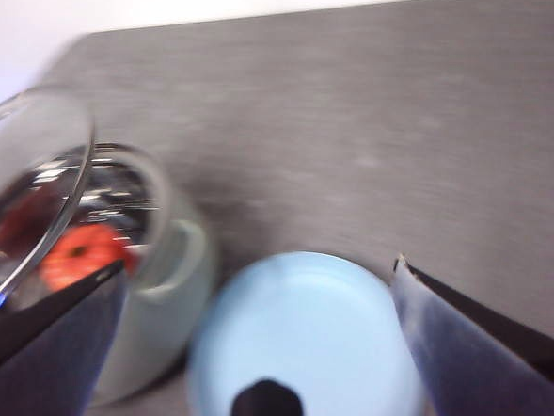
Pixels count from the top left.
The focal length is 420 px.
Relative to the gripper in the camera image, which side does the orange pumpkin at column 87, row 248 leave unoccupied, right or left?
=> Right
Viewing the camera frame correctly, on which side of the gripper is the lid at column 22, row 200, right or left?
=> Left
